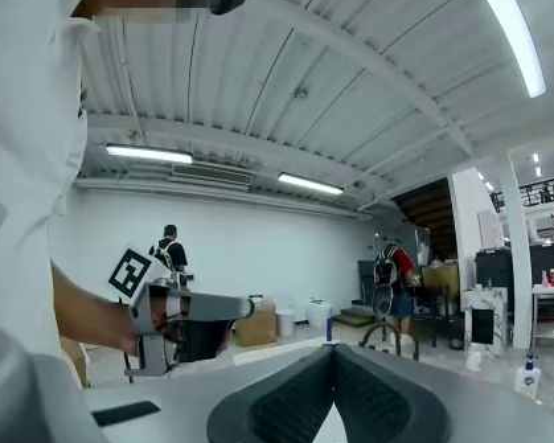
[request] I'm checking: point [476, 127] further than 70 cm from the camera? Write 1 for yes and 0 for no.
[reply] 1
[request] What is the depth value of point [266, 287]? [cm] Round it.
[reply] approximately 387 cm
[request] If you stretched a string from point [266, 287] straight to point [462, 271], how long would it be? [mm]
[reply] approximately 3514 mm
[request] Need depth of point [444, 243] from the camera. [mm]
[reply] approximately 3421 mm
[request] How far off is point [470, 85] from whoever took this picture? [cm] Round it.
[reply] approximately 123 cm
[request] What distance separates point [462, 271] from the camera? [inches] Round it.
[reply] approximately 82 in
